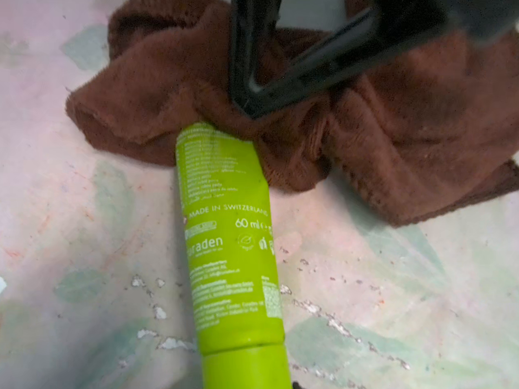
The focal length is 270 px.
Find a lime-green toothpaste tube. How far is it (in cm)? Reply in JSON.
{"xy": [223, 188], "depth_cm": 9.6}
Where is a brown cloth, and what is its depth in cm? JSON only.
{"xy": [425, 125], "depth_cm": 11.4}
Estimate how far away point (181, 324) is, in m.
0.11
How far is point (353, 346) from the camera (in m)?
0.11
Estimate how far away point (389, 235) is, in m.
0.12
